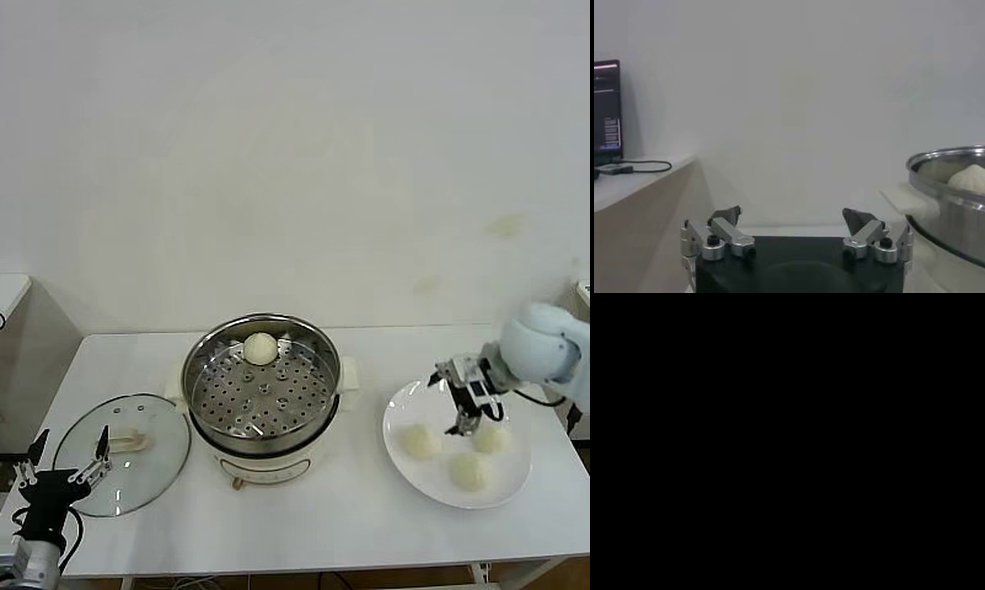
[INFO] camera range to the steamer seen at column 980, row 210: 25.6 cm.
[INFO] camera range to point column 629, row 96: 70.6 cm.
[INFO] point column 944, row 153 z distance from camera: 44.6 cm.
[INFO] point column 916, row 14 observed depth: 60.0 cm.
